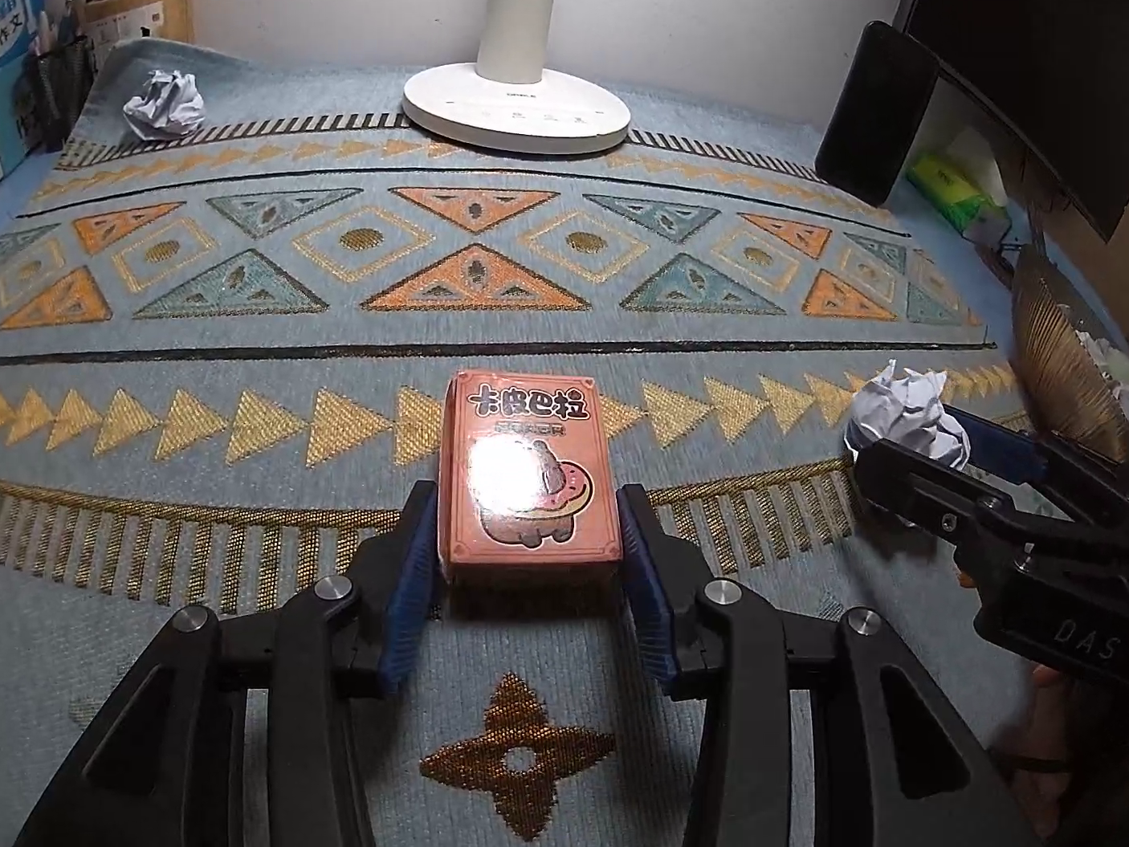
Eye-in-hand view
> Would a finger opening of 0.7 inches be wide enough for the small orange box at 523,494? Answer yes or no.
no
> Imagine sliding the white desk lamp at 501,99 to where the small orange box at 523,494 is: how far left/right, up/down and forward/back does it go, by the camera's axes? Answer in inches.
0.6 right, 7.9 down, 6.8 back
